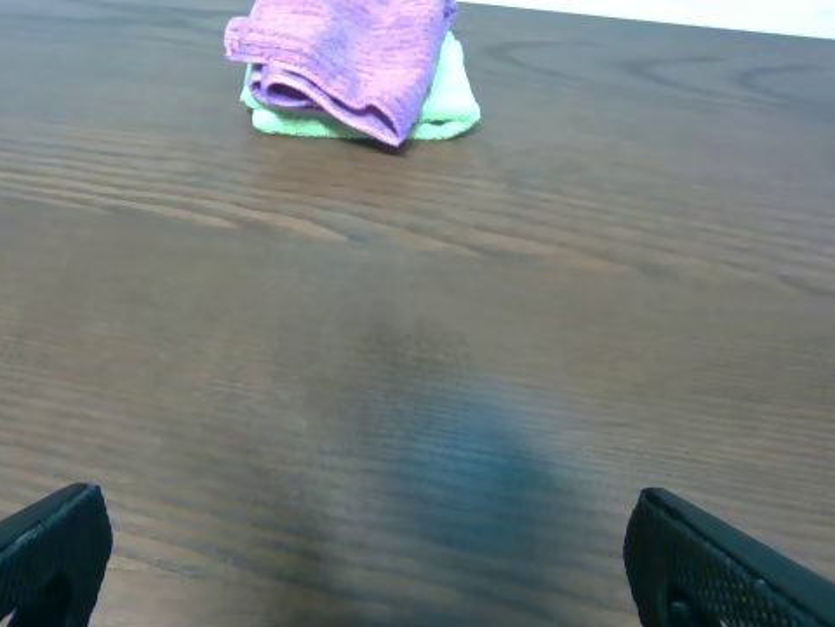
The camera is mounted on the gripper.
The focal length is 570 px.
TCP approach offset of the lime-green cloth seen at column 449, row 114 - 31.5 centimetres
Vertical gripper aim correction toward the lime-green cloth seen at column 449, row 114 (wrist cam) - Up
hand lateral shift for the lime-green cloth seen at column 449, row 114 - Right 5.6 centimetres
